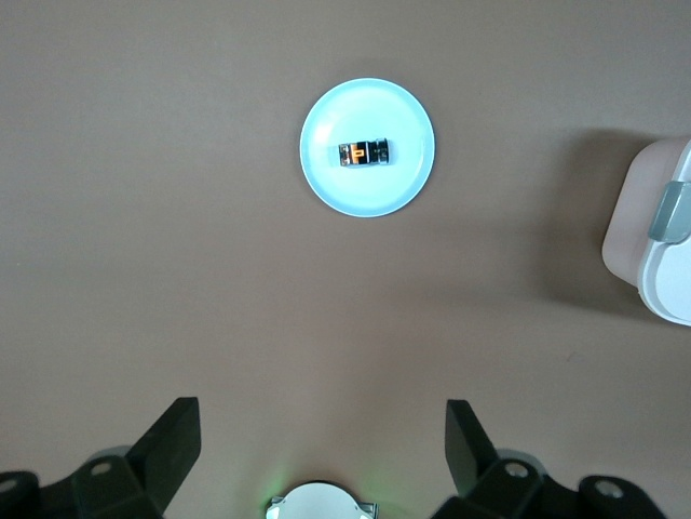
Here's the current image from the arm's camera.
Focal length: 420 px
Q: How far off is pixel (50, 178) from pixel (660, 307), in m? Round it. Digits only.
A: 0.84
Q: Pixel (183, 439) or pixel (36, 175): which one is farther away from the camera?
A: pixel (36, 175)
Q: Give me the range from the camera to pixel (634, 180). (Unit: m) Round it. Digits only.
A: 0.55
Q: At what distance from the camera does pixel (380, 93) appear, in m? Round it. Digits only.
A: 0.57
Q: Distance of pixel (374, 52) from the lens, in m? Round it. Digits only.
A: 0.56
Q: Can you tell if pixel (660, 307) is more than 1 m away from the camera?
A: no
